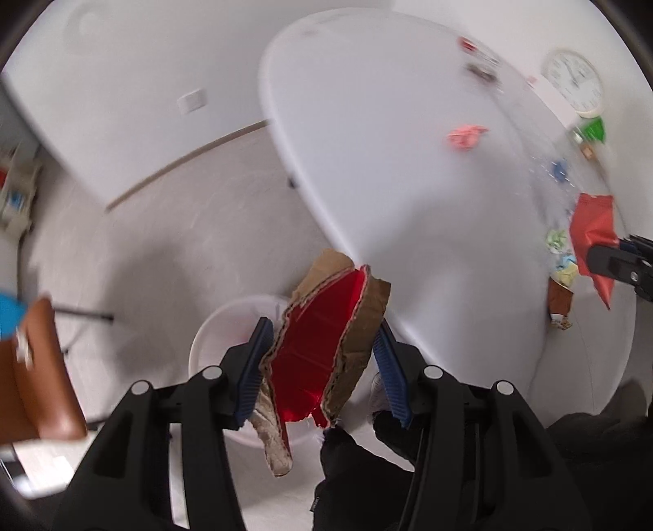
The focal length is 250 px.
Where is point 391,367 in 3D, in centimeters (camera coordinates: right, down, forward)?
(2.6, 3.7, 8.8)

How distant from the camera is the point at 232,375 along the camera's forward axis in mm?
79

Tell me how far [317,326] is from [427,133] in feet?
0.832

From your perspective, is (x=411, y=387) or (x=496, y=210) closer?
(x=411, y=387)

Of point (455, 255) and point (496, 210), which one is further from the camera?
point (496, 210)

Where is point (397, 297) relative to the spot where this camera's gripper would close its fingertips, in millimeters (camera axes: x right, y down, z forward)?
(55, -14, 47)

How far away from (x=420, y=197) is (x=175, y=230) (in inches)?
38.99

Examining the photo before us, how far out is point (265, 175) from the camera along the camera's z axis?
1026mm

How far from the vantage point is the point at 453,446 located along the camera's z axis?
0.151ft

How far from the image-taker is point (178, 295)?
32.97 inches

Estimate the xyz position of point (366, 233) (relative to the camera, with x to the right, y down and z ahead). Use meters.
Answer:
(0.034, -0.027, 0.189)

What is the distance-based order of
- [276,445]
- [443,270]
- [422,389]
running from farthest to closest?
[443,270] > [276,445] > [422,389]

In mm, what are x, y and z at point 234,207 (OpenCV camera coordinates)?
(-360, -249, 966)

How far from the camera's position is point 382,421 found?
2.255ft

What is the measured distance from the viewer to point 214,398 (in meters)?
0.067

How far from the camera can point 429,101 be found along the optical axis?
0.861 ft

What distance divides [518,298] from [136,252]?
119.1cm

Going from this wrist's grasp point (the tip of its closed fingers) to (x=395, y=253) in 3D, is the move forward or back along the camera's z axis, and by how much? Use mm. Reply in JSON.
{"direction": "forward", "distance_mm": 57}

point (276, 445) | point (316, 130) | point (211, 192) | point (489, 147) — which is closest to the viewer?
point (276, 445)

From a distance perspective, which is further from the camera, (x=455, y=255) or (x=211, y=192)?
(x=211, y=192)

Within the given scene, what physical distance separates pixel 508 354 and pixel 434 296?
101mm

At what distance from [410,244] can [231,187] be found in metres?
0.982

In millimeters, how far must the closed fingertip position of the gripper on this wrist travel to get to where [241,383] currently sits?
61

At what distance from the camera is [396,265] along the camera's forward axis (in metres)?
0.185

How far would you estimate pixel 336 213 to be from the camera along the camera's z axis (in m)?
0.191

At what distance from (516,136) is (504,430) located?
454 millimetres

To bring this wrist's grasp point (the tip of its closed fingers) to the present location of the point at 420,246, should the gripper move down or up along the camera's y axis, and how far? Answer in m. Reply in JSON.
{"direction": "up", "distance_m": 0.053}
